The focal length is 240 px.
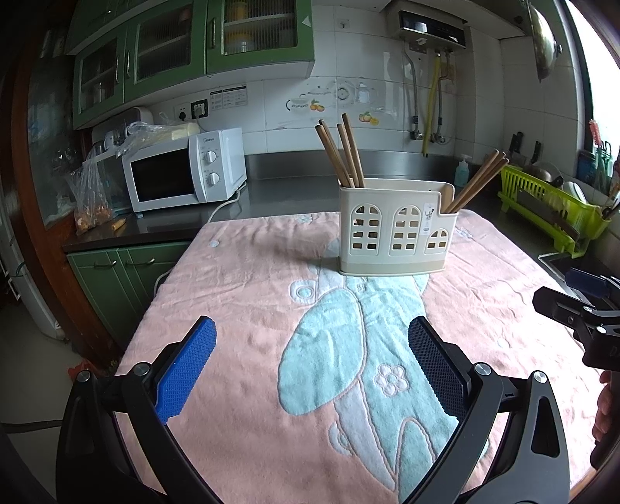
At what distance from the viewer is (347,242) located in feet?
1.169

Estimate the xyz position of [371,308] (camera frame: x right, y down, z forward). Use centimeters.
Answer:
(8.0, 7.8, 31.2)

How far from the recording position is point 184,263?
0.424 meters

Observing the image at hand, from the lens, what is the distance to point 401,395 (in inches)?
7.84

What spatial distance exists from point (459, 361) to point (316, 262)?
352 millimetres

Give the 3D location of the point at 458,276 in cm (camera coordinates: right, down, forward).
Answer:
(25.3, 4.4, 35.7)

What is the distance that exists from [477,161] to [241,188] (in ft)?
3.708

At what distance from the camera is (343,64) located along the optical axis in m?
0.832

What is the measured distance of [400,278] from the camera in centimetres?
36.7

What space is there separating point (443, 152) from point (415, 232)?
1008 mm

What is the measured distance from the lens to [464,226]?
20.76 inches

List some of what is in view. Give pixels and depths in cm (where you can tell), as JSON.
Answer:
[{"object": "white microwave", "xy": [182, 175], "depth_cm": 70.0}, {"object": "cream utensil holder", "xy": [395, 231], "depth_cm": 33.6}, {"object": "green dish rack", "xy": [550, 209]}, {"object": "plastic bag", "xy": [91, 190]}]

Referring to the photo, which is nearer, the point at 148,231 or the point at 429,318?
the point at 429,318

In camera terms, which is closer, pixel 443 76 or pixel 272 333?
pixel 272 333

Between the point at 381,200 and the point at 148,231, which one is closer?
the point at 381,200

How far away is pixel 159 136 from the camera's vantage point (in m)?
0.657

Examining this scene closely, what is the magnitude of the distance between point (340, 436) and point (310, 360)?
3.71 inches

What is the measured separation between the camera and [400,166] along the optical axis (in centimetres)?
107.5
